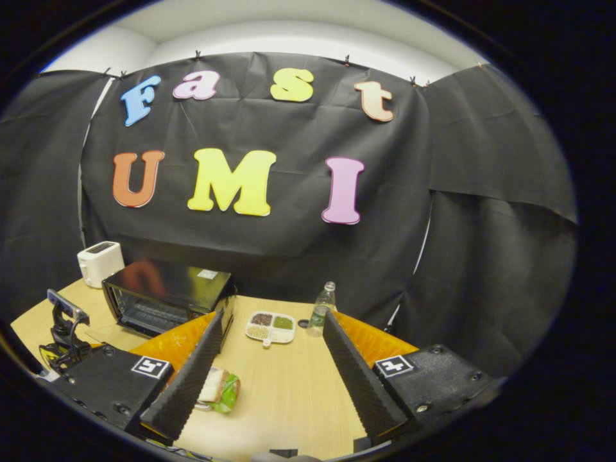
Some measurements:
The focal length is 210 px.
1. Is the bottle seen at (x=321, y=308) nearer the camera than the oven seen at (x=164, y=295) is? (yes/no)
No
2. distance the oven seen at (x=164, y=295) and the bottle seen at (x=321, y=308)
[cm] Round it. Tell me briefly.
roughly 43 cm
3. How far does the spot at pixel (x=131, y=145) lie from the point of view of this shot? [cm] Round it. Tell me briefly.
About 57 cm.
